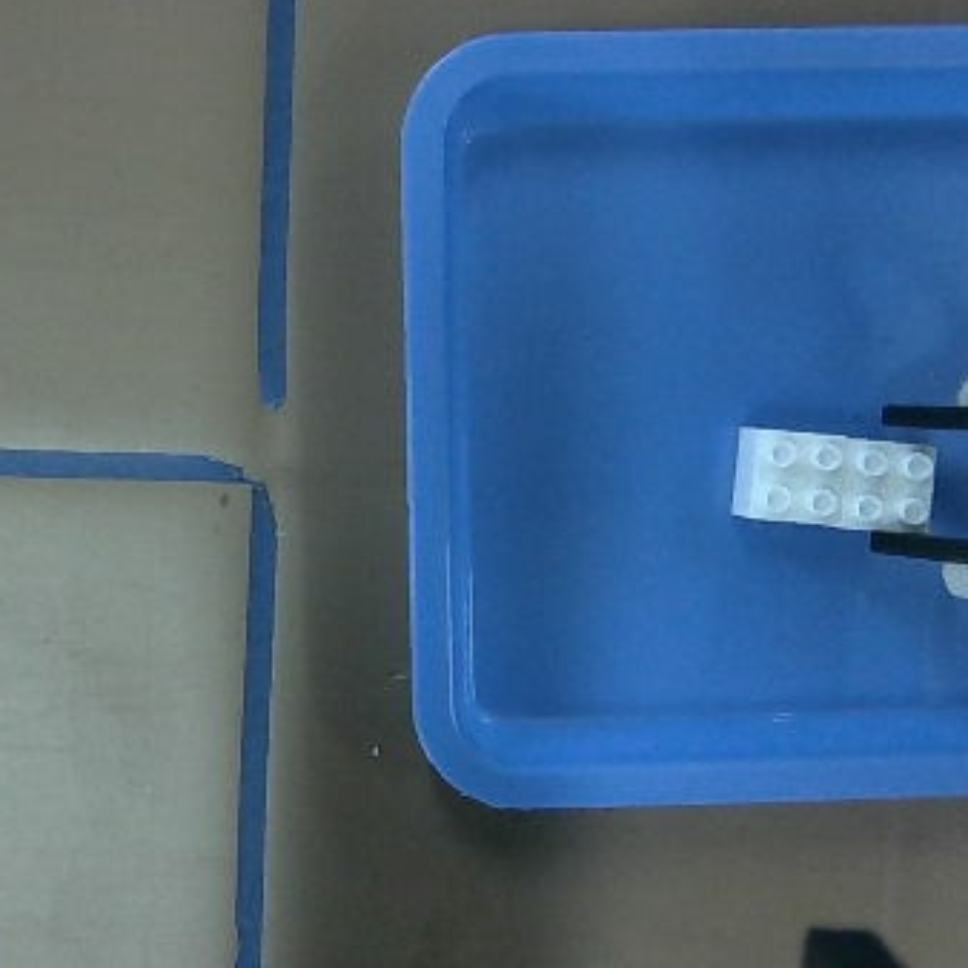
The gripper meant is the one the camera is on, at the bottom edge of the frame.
Prompt: Tell me whether the tray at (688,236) is left or right of the end effector.
Response: right

Prompt: What's the range from the camera to the tray (inches)?
Response: 19.0 inches

